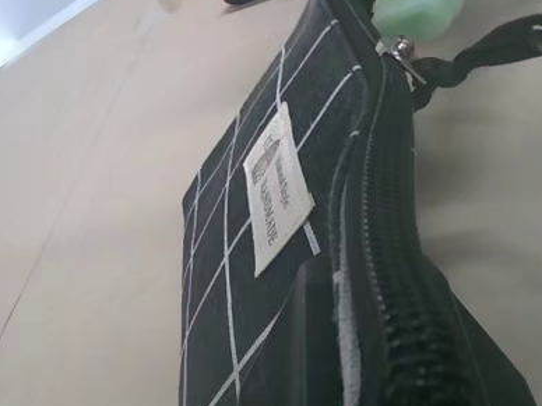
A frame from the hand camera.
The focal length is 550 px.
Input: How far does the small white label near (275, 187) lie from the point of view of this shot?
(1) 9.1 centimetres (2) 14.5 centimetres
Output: (2) 14.5 centimetres
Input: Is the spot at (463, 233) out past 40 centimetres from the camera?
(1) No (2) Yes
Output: (1) No
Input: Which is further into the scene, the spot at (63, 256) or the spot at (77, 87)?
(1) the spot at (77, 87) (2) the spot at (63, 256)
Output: (1) the spot at (77, 87)
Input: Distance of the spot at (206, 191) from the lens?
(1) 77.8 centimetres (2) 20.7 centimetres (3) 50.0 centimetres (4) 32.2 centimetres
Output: (2) 20.7 centimetres
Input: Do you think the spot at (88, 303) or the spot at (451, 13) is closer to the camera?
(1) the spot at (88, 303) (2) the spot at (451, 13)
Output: (2) the spot at (451, 13)
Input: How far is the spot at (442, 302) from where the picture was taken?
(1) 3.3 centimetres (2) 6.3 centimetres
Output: (2) 6.3 centimetres
